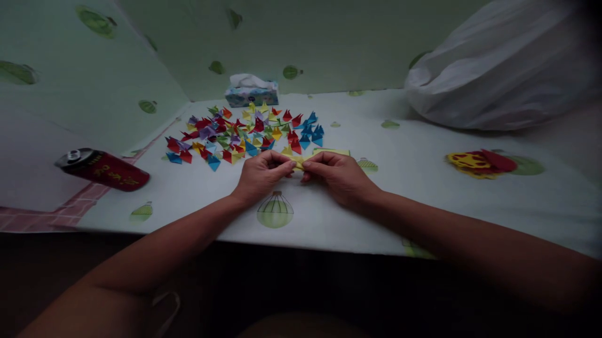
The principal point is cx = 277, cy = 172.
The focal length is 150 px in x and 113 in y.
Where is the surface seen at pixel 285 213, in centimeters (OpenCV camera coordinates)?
(1.3, 9.4, 25.0)

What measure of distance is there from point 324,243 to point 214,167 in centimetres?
29.2

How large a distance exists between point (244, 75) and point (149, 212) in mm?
562

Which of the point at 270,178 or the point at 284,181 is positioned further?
the point at 284,181

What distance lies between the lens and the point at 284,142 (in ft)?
1.23

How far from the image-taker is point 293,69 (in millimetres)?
472

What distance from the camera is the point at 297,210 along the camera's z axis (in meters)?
0.25

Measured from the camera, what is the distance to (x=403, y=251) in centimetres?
19.9

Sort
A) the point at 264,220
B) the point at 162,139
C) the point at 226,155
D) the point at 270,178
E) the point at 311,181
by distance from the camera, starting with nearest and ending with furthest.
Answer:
the point at 270,178 → the point at 264,220 → the point at 311,181 → the point at 226,155 → the point at 162,139

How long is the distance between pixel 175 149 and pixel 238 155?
0.18 m

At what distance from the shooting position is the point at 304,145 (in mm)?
357

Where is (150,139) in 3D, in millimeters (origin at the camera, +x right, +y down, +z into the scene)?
(-392, -130, 447)

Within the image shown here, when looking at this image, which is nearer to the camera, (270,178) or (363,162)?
(270,178)

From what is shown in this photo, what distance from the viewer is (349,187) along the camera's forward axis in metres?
0.19

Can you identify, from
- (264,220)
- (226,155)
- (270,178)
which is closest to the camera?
(270,178)

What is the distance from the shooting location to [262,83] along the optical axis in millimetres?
470

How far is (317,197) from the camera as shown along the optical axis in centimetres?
26.2

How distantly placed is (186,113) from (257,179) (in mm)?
539

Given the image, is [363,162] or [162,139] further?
[162,139]

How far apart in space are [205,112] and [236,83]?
0.571 feet

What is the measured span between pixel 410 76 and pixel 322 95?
265 mm

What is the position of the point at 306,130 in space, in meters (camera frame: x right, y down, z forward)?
(0.073, -0.141, 0.374)

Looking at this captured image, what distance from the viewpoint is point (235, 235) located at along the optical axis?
0.23 meters
